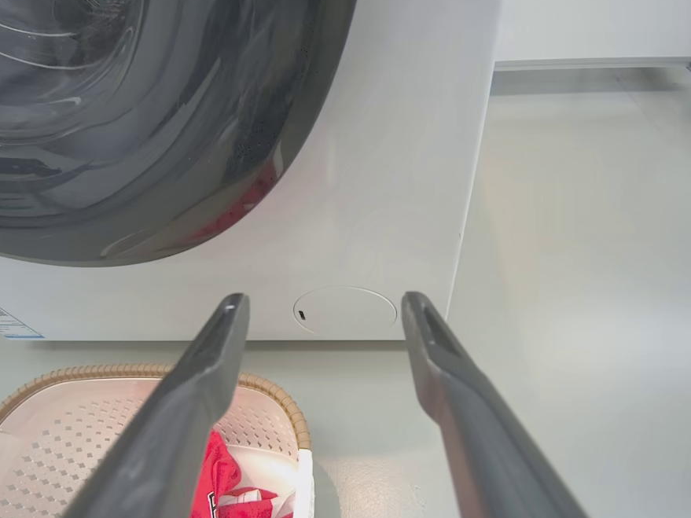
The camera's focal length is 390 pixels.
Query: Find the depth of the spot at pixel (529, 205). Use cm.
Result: 65.2 centimetres
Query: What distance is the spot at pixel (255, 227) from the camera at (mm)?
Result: 345 millimetres
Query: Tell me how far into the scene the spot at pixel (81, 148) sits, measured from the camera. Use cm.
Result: 28.1 centimetres
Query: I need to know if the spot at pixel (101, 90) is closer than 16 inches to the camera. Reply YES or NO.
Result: YES
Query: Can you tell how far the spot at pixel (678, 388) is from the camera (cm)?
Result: 41.6 centimetres
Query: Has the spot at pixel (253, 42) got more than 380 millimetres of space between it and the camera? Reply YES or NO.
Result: NO
